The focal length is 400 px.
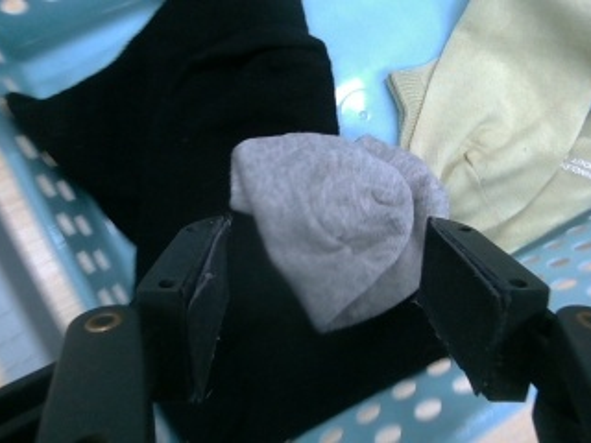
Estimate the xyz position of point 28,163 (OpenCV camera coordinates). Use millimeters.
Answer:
(-89, -19, 130)

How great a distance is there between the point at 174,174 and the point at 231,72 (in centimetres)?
4.9

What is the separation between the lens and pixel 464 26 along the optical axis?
0.204 metres

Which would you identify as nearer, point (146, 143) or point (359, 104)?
point (146, 143)

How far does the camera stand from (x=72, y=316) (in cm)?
17.1

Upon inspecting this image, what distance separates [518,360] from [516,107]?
169 millimetres

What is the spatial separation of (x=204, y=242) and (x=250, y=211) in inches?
3.13

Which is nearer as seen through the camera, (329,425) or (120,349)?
(120,349)

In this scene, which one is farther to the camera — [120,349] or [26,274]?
[26,274]

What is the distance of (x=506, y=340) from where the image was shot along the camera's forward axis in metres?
0.073

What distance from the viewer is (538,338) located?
71 mm

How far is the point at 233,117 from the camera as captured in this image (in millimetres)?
169

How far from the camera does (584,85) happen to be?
19.9cm

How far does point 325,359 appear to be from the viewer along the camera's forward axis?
0.158 m

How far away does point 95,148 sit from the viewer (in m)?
0.146

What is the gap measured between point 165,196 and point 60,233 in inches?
1.76

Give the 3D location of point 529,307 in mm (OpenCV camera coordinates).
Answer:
(41, 15, 71)

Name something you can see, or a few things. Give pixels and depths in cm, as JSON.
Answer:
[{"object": "black sock", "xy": [200, 120], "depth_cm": 16.7}, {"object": "bunched grey sock", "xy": [338, 222], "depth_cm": 15.2}, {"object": "yellow sock", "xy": [543, 120], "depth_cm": 20.1}]
